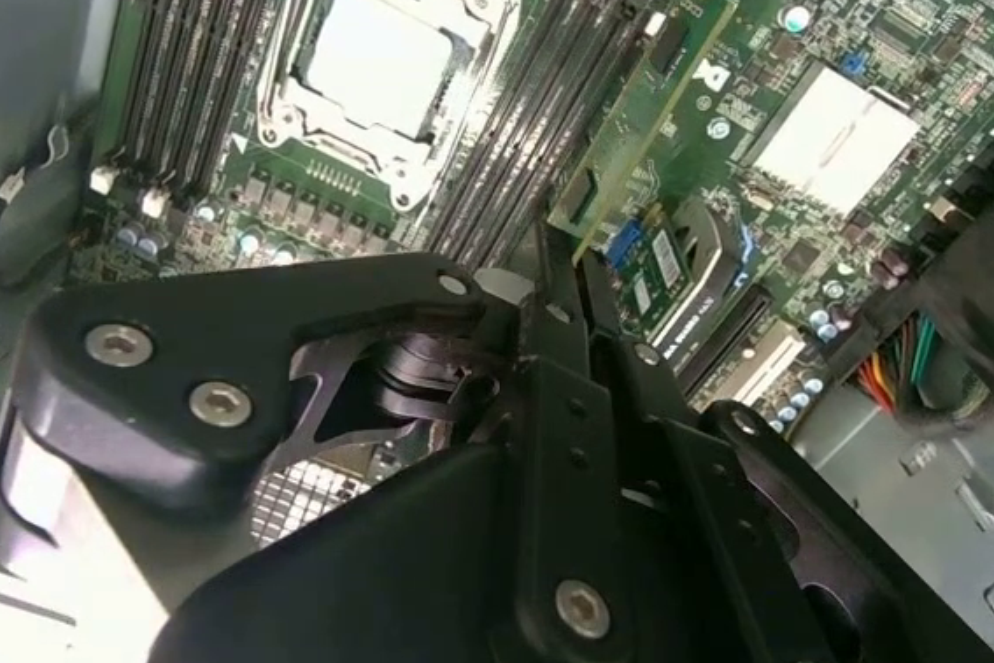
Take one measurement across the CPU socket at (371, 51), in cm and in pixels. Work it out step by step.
Actual size ≈ 7.8 cm
Edge pixels: (278, 16), (488, 95)
Size in the image = √((488 - 278)² + (95 - 16)²) = 224 px
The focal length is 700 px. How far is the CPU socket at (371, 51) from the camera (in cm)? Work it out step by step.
Depth = focal length · actual size / size in the image = 700 · 7.8 / 224 = 24.4 cm
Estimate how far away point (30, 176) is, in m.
0.246
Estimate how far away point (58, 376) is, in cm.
6.5
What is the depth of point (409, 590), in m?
0.065
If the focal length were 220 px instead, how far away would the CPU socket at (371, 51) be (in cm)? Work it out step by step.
Depth = focal length · actual size / size in the image = 220 · 7.8 / 224 = 7.7 cm
